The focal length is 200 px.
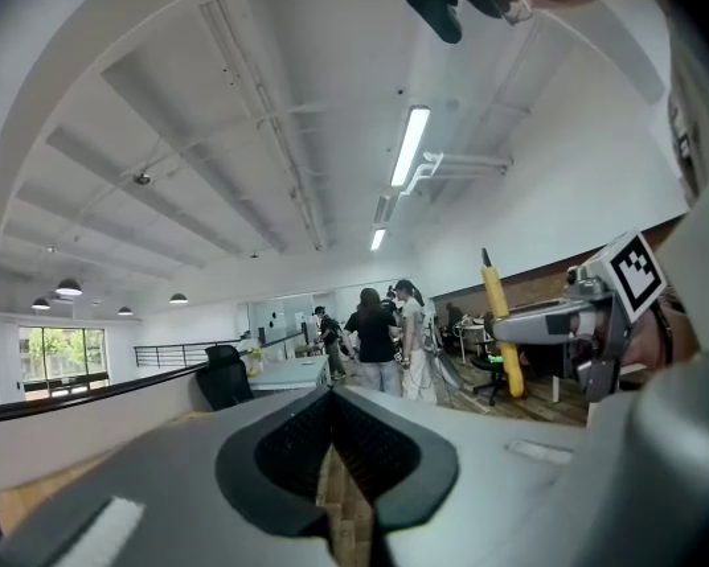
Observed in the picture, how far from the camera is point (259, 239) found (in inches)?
206.24

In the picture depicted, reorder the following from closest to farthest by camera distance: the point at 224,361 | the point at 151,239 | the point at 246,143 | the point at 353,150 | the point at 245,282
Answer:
the point at 224,361, the point at 246,143, the point at 353,150, the point at 151,239, the point at 245,282

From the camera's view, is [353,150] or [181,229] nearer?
[353,150]

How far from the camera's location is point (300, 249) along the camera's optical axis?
19.541ft

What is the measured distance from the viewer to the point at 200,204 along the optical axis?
123.43 inches

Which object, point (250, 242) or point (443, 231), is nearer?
point (443, 231)

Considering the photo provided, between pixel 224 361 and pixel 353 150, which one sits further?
pixel 353 150

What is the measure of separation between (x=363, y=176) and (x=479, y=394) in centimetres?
369.8

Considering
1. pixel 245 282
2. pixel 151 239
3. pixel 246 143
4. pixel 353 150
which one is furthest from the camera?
pixel 245 282

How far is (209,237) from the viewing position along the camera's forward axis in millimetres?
4230

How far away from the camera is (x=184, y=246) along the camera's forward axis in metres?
4.37

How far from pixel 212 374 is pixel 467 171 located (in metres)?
3.59

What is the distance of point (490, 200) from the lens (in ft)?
9.65

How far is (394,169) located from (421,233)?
11.776 feet

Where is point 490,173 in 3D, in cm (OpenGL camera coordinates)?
(198.1, 158.9, -244.5)

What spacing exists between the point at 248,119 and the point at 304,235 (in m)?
3.73

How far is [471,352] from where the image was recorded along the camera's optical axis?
3904 mm

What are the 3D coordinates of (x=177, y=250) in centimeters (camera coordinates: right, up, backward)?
(-499.7, 101.3, -442.5)

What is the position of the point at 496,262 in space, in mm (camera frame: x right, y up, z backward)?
(2450, 379, -3100)

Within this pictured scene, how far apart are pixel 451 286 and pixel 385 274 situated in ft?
6.75

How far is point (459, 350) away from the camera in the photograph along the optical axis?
4186mm

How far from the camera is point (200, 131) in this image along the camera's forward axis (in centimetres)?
170.1

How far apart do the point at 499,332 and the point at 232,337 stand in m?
6.55
